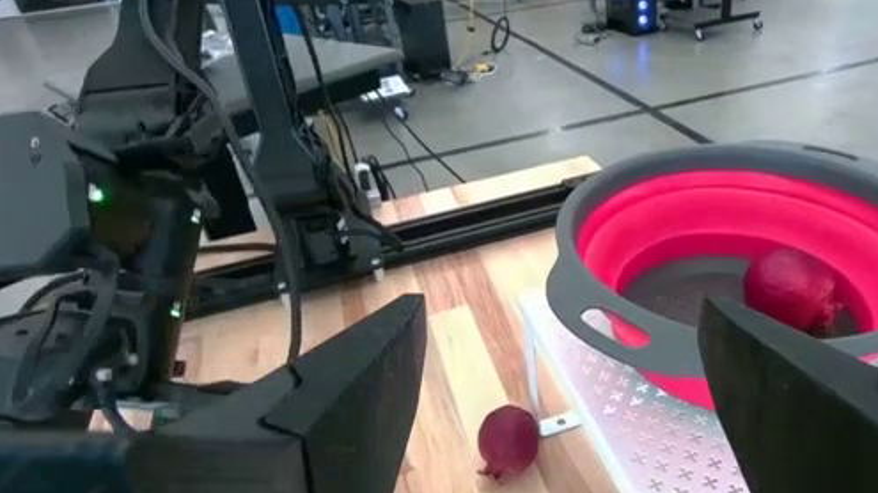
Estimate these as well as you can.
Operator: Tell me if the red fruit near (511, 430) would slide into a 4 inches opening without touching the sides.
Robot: yes
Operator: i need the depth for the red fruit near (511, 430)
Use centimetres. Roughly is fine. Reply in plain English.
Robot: Along the camera's viewing axis, the red fruit near (511, 430) is 43 centimetres out.
